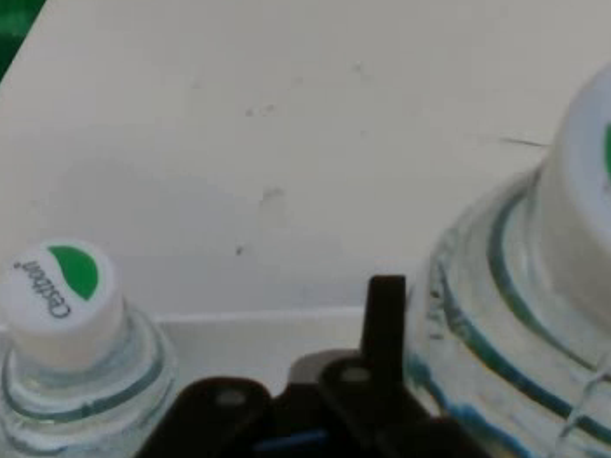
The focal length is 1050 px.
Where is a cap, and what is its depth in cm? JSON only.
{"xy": [61, 302], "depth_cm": 28.5}
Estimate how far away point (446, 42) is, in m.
0.629
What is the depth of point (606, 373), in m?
0.127
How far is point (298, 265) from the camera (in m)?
0.523
